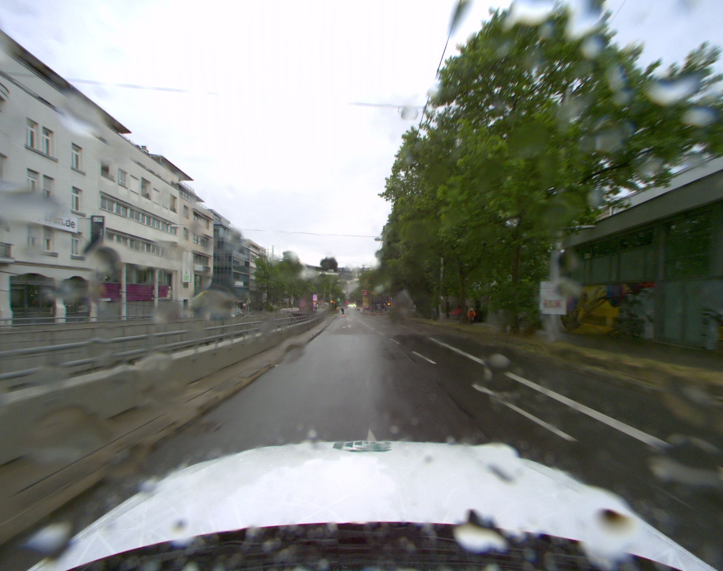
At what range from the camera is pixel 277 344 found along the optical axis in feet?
45.4

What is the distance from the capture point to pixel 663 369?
7131 mm

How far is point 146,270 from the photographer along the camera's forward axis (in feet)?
151

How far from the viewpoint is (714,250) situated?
40.8 feet

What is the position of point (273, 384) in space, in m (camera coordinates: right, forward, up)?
(-1.83, 7.10, -2.03)

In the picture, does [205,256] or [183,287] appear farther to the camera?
[205,256]

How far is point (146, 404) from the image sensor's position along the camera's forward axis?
492 centimetres

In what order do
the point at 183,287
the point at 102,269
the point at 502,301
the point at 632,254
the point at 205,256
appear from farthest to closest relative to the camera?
the point at 205,256
the point at 183,287
the point at 102,269
the point at 632,254
the point at 502,301

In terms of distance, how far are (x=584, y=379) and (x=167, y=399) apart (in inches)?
322

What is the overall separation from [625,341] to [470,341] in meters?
6.18

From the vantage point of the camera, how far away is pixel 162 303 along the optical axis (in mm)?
45918

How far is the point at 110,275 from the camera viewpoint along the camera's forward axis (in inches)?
1346

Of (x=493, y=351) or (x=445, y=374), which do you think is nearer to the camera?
(x=445, y=374)

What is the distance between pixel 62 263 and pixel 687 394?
3558 centimetres

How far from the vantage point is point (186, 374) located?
637 centimetres

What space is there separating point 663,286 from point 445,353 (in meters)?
10.4

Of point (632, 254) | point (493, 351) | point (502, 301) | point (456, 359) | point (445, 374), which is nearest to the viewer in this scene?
point (445, 374)

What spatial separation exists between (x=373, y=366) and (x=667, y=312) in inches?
536

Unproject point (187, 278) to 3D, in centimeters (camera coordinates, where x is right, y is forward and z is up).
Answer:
(-2355, 4733, 79)

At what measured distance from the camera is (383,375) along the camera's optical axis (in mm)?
8052

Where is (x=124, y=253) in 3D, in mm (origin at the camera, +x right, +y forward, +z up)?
(-23577, 34798, 3071)

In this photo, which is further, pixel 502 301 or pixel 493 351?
pixel 502 301

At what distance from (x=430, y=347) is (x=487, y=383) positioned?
290 inches
